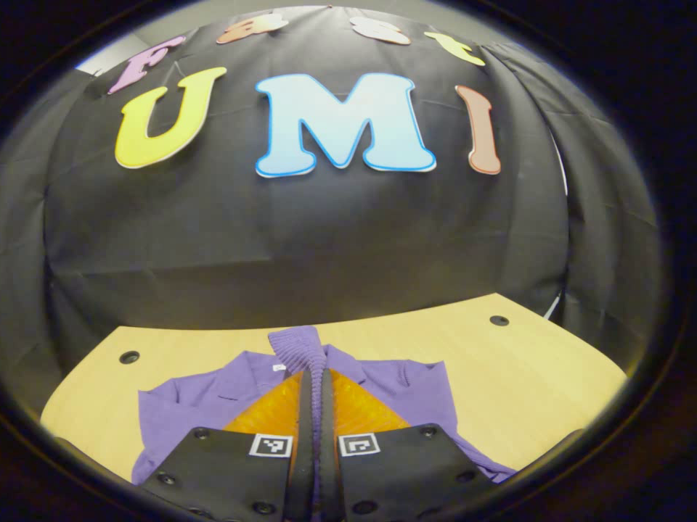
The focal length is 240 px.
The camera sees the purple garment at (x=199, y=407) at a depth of 9.3 in.
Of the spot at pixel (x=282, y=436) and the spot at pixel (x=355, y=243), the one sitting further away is the spot at pixel (x=355, y=243).
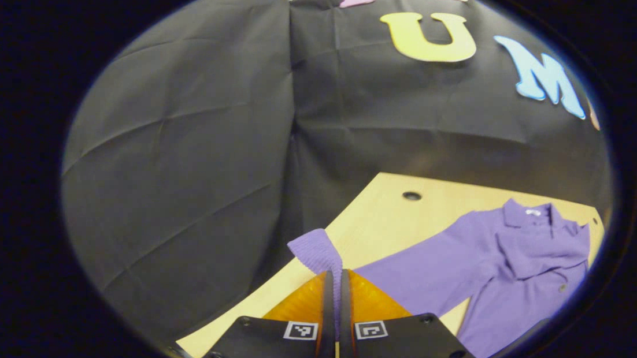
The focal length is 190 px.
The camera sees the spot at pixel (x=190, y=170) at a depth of 20.6 in.
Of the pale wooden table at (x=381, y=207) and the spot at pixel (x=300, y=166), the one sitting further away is the spot at pixel (x=300, y=166).
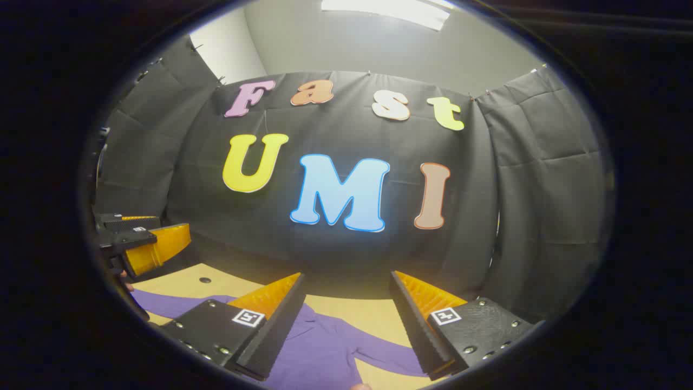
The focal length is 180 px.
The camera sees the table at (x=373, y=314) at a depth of 19.2 in.
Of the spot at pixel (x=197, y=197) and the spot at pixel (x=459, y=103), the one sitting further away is the spot at pixel (x=459, y=103).
